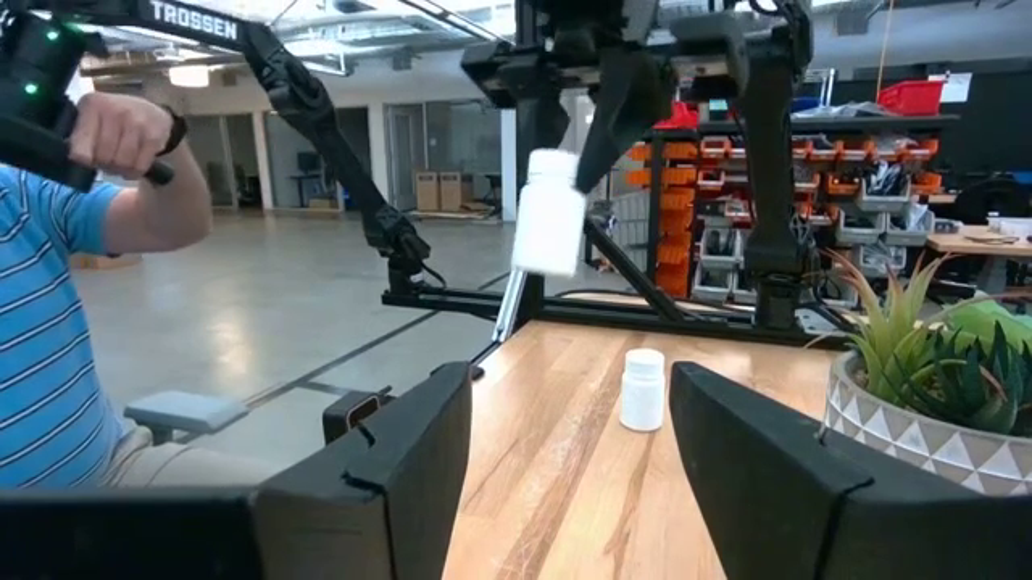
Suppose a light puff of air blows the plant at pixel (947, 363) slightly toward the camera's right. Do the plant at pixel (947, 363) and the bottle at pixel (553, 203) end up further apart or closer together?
further apart

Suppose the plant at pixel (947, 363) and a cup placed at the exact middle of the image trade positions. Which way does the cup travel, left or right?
right

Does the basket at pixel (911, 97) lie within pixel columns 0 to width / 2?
no

